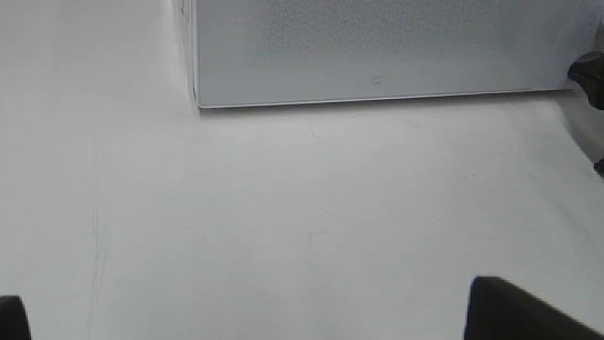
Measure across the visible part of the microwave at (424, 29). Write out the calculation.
Physical size ≈ 39.4 cm
Opposite edges: (188, 29), (596, 29)
Size in pixels = 596 − 188 = 408 px
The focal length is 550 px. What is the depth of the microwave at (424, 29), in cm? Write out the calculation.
Depth = focal length × physical size / size in pixels = 550 × 39.4 / 408 = 53.1 cm
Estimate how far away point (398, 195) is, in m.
0.488
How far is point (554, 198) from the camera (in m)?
0.497
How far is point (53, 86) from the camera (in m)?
0.558
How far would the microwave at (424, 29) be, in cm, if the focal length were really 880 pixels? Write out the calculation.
Depth = focal length × physical size / size in pixels = 880 × 39.4 / 408 = 85.0 cm
